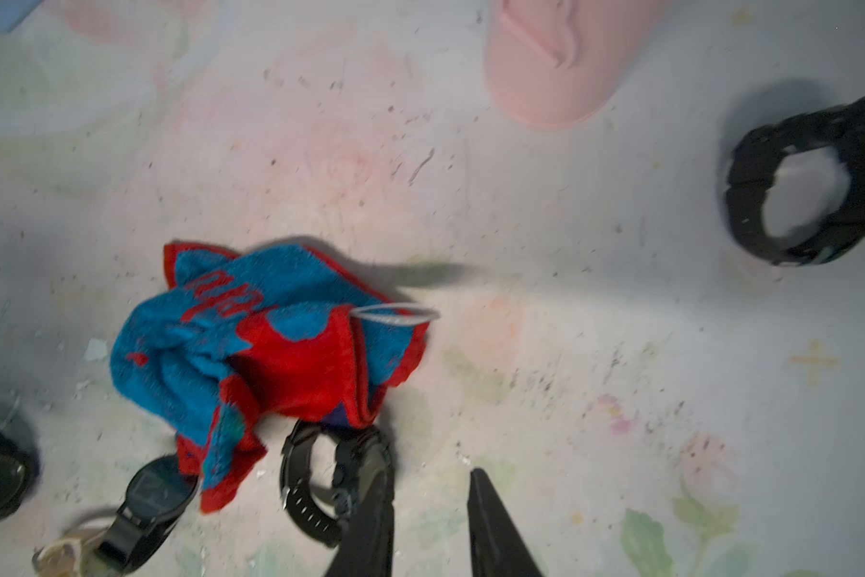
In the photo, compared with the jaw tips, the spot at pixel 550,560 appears lower.
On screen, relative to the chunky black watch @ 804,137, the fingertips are lower.
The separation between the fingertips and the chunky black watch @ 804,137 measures 26.3 cm.
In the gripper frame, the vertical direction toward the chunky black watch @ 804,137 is up.
